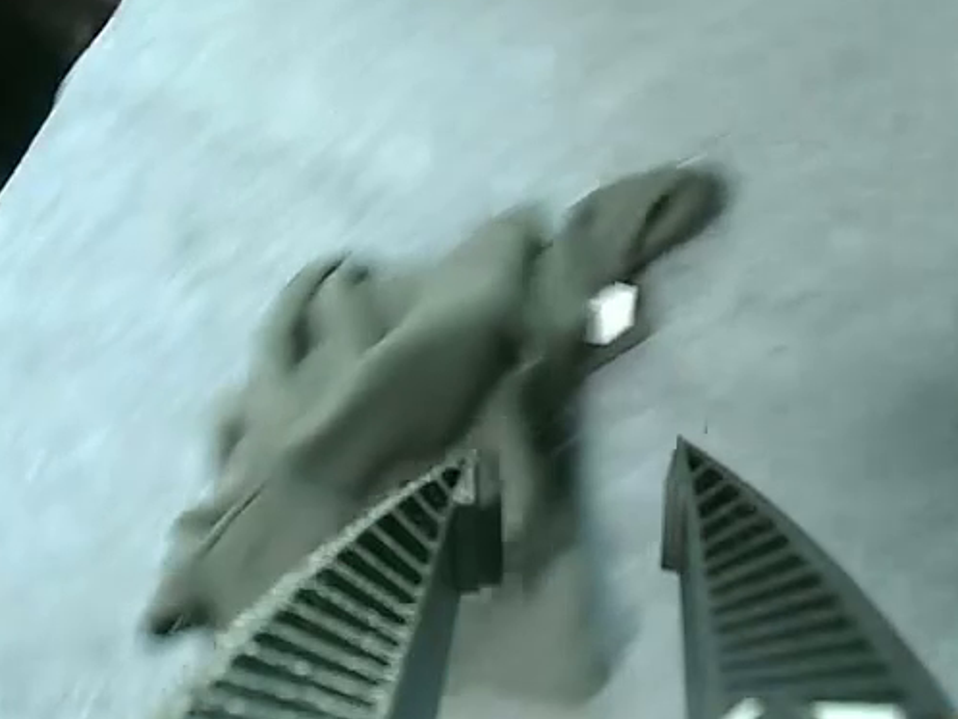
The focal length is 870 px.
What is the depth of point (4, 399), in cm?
35.9
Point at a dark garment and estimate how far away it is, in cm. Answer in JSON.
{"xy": [384, 372], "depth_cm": 24.4}
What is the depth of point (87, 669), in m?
0.321
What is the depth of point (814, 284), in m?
0.297
